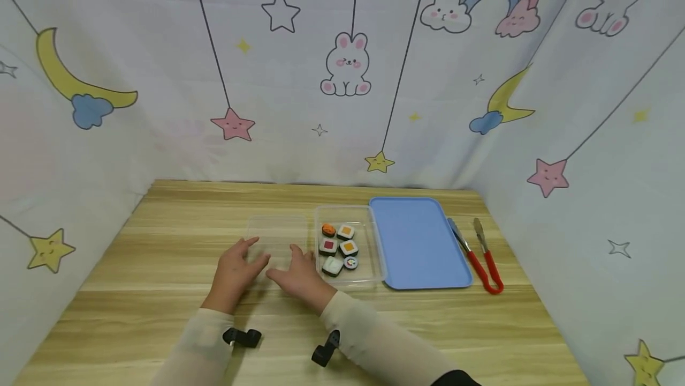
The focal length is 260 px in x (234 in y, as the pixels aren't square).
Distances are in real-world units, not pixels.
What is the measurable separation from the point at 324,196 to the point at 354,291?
310 millimetres

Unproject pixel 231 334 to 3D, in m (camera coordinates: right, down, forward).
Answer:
(-0.195, 0.265, 0.443)

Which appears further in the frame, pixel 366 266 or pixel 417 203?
pixel 417 203

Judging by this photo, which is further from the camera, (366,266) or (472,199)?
(472,199)

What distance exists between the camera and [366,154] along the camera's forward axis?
2.462 feet

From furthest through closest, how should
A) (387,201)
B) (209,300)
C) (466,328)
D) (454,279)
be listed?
1. (387,201)
2. (454,279)
3. (466,328)
4. (209,300)

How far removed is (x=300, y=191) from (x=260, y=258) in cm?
27.9

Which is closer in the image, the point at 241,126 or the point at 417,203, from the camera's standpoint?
the point at 241,126

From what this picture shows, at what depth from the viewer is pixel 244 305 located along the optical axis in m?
0.526

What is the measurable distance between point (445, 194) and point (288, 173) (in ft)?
1.643

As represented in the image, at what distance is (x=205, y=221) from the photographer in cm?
65.2

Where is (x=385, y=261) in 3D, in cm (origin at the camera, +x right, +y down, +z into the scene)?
(9.2, 18.3, 62.6)

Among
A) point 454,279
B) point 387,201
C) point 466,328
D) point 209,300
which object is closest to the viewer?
point 209,300

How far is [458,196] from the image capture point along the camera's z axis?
0.849 metres

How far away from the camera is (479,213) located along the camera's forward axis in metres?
0.799

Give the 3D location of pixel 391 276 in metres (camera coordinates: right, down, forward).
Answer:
(0.102, 0.216, 0.605)

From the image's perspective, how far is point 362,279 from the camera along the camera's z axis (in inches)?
23.88

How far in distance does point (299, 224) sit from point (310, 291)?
0.259 m

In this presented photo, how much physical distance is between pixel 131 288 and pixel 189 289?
11.6 centimetres

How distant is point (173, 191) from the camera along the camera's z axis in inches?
28.33

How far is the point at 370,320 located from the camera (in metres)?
0.427

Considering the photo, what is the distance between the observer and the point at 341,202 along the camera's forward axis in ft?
2.469

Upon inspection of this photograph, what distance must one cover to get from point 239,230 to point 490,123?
716 mm
